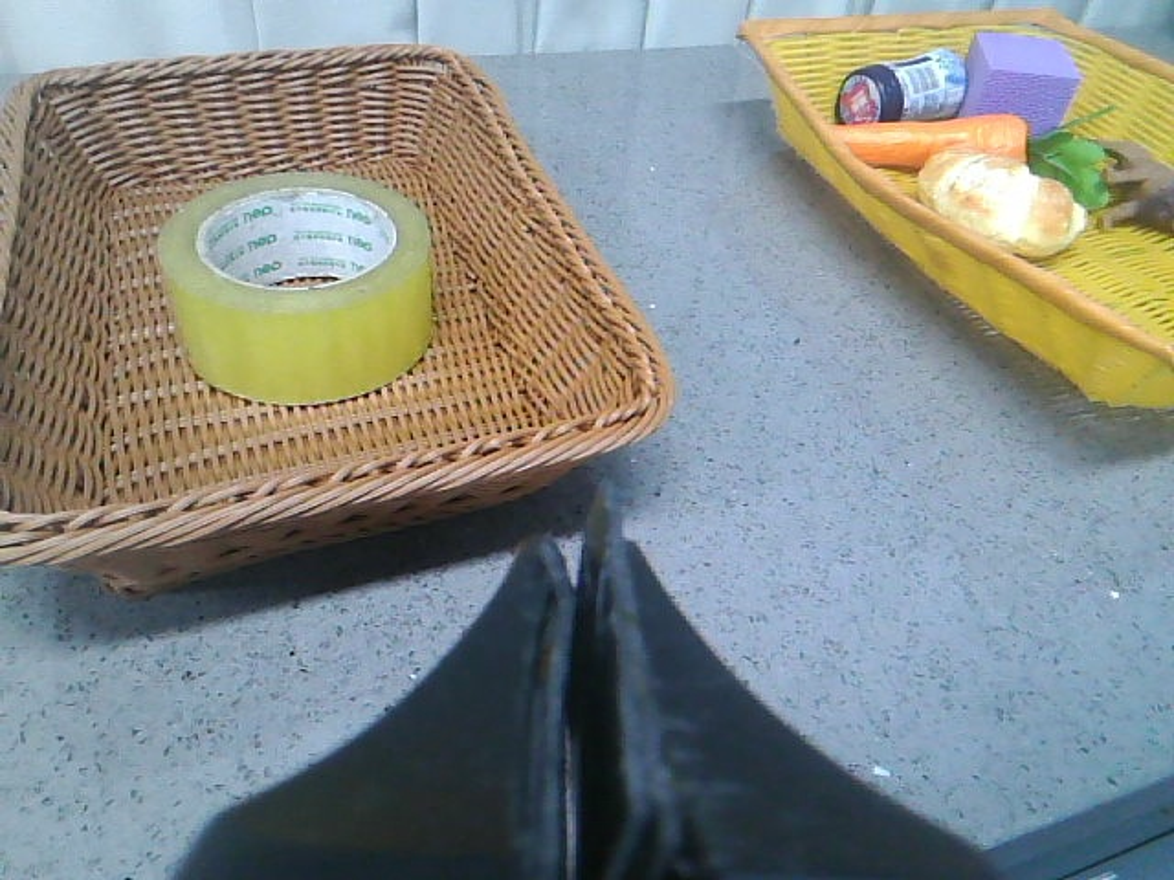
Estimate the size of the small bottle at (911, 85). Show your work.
Real size ≈ 8.4 cm
Opposite edges: (841, 89), (966, 83)
Size in the image = √((966 − 841)² + (89 − 83)²) = 125 px
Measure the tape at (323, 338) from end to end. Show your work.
Real size ≈ 10.5 cm
Opposite edges: (168, 297), (432, 278)
Size in the image = √((432 − 168)² + (297 − 278)²) = 265 px
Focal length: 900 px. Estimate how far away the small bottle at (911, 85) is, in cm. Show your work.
Distance = focal length × real size / size in the image = 900 × 8.4 / 125 = 60.5 cm
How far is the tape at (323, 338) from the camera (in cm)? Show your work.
Distance = focal length × real size / size in the image = 900 × 10.5 / 265 = 35.7 cm
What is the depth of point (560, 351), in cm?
39.3
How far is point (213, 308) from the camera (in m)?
0.351
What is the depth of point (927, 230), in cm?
45.1
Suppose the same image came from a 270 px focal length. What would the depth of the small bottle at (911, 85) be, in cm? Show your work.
Distance = focal length × real size / size in the image = 270 × 8.4 / 125 = 18.1 cm
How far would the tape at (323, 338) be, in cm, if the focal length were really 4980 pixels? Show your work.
Distance = focal length × real size / size in the image = 4980 × 10.5 / 265 = 197.3 cm
